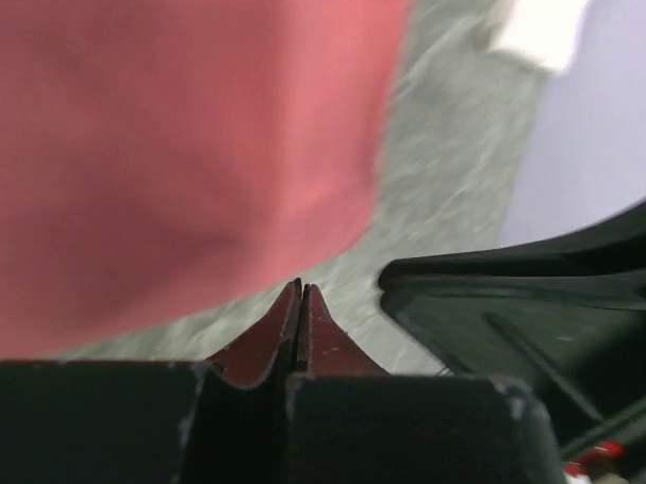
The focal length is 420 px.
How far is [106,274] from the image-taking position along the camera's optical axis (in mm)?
182

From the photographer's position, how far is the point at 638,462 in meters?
0.132

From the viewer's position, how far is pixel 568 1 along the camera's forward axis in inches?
18.37

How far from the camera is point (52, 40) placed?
14.4cm

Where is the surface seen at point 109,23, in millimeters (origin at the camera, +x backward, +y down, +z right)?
(-152, -81, -79)

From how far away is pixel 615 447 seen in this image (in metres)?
0.135

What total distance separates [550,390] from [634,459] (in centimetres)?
3.1

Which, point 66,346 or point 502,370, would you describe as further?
point 66,346

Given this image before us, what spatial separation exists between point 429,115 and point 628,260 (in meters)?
0.256

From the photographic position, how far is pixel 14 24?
5.36 inches

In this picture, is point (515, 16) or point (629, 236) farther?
point (515, 16)

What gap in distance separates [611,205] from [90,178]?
2.155 feet

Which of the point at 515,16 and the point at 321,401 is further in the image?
the point at 515,16

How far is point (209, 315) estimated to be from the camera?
0.250 m

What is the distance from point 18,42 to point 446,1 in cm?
30.1

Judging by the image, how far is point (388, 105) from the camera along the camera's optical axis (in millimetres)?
317

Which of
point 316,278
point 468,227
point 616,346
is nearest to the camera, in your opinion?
point 616,346

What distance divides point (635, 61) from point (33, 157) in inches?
27.00

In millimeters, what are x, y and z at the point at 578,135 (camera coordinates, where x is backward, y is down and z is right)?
(-599, -154, 370)

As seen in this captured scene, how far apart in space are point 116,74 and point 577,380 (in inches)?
7.86

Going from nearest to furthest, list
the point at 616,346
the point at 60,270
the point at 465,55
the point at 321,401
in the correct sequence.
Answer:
the point at 321,401 < the point at 616,346 < the point at 60,270 < the point at 465,55

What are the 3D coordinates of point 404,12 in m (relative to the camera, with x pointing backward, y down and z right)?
(-0.288, -0.160, 0.057)

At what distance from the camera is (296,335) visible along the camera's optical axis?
0.097m
